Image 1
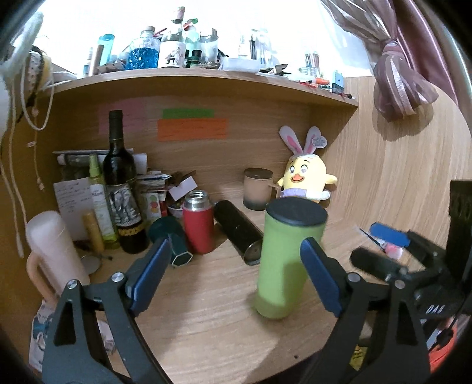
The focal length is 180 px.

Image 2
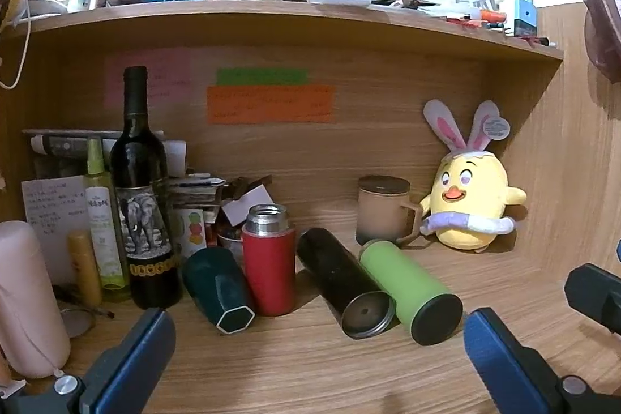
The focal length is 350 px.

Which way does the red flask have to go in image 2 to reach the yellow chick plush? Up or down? up
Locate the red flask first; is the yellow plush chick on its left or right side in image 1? right
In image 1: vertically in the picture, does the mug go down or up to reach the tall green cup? down
